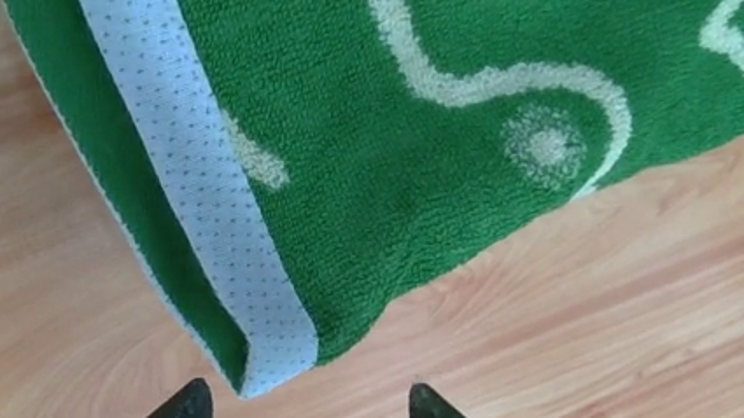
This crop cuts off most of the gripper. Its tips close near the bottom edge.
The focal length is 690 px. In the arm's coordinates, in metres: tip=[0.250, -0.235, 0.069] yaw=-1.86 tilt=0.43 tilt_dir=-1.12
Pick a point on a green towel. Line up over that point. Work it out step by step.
Green towel: pixel (319, 90)
Going straight down, the gripper lands at: (296, 380)
Gap right in the image: about 0.014 m
Gap up in the image: about 0.057 m
Image right, in the arm's axes = (cos(yaw), sin(yaw)) = (cos(-1.86), sin(-1.86)) = (-0.285, -0.958)
Image up, in the arm's axes = (-sin(yaw), cos(yaw)) = (0.958, -0.285)
Move = gap right * image right + gap up * image up = 0.014 * (-0.285, -0.958) + 0.057 * (0.958, -0.285) = (0.051, -0.030) m
New position = tip + move = (0.250, -0.235) + (0.051, -0.030) = (0.301, -0.265) m
Distance to move = sqrt(0.051^2 + (-0.030)^2) = 0.059 m
Lined up already (within 0.02 m)? 0.059 >= 0.02, so no
